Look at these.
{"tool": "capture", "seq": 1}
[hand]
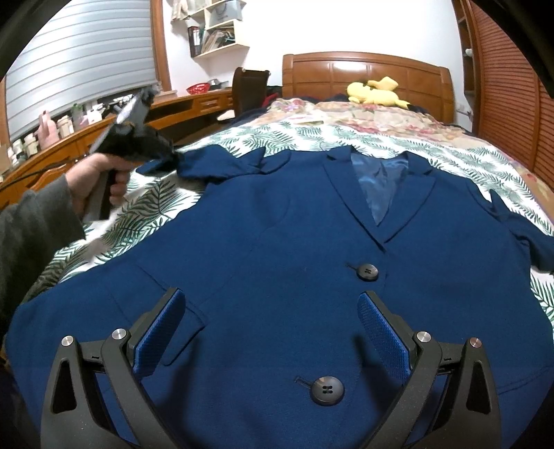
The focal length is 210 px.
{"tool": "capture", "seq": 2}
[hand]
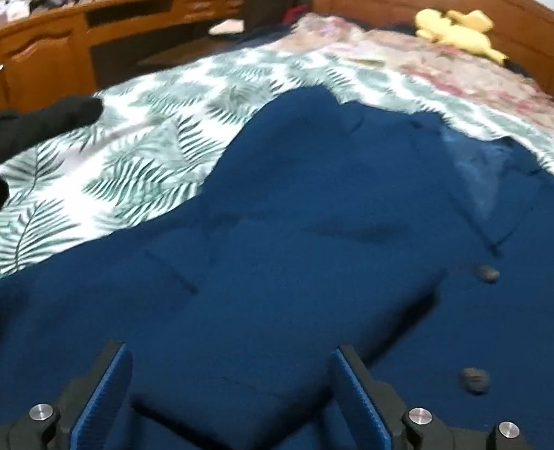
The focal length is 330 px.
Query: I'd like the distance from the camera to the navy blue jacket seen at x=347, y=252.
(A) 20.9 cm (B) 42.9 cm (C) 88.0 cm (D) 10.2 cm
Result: A
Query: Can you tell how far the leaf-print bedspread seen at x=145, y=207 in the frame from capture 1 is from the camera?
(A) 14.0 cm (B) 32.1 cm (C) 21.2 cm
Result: B
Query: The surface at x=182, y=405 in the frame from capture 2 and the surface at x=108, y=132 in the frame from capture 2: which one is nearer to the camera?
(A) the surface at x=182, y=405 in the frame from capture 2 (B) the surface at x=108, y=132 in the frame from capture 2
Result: A
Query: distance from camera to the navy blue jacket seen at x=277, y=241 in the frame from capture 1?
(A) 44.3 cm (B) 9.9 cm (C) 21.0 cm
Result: C
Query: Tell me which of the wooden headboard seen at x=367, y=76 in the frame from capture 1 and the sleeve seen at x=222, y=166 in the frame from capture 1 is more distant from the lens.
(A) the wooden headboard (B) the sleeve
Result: A
